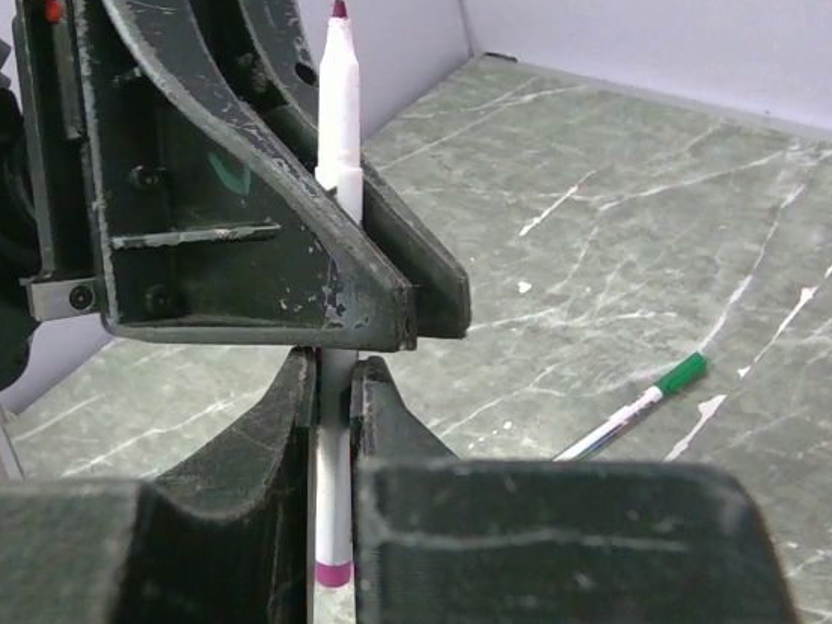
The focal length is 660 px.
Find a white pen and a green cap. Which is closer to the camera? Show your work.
White pen: at (338, 172), depth ≈ 13.5 cm
Green cap: at (689, 368), depth ≈ 45.4 cm
Comparison: 13.5 < 45.4
Answer: white pen
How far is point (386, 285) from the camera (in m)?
0.12
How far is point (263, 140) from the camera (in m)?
0.14
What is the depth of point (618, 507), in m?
0.03
